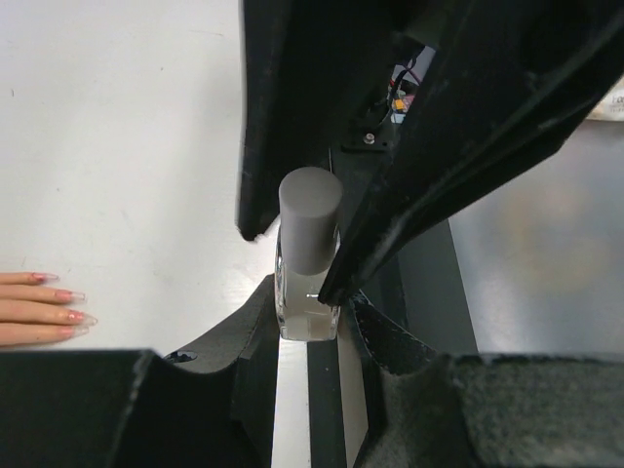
<question>Of the bottle and the point at (253, 246), which is a longer way from the camera?</question>
<answer>The point at (253, 246) is farther.</answer>
<question>Estimate the distance from the camera to the point at (171, 163). Roughly is fine.</question>
<answer>Close to 434 mm.</answer>
